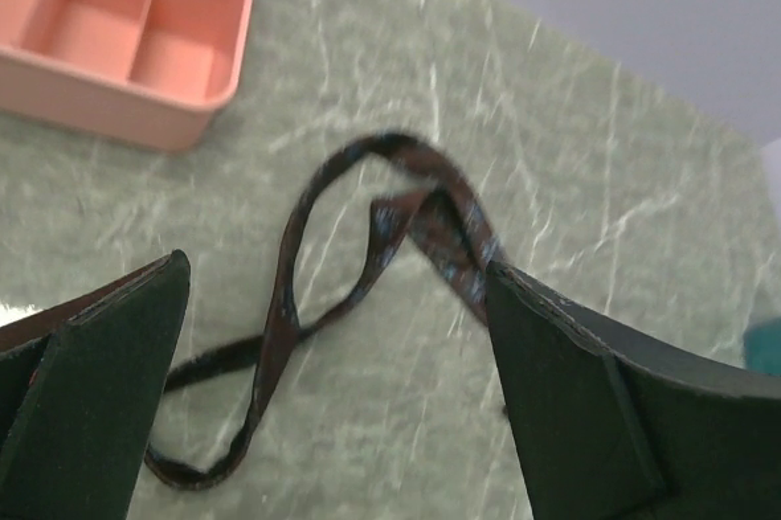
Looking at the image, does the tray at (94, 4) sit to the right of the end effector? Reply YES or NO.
NO

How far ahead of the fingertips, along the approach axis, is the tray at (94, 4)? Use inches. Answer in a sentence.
The along-axis distance from the fingertips to the tray at (94, 4) works out to 11.1 in.

